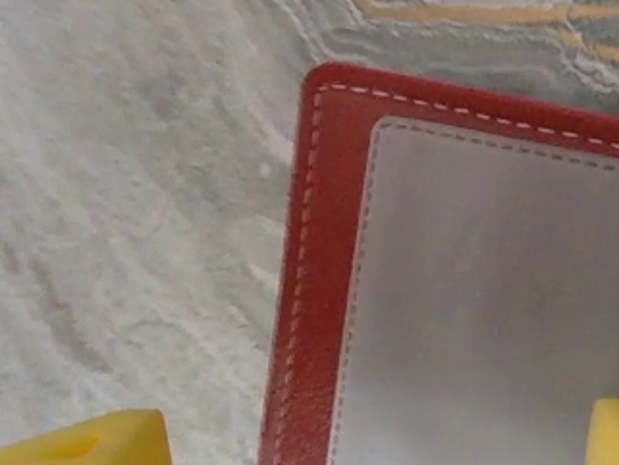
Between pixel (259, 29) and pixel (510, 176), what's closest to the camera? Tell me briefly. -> The nearer one is pixel (510, 176).
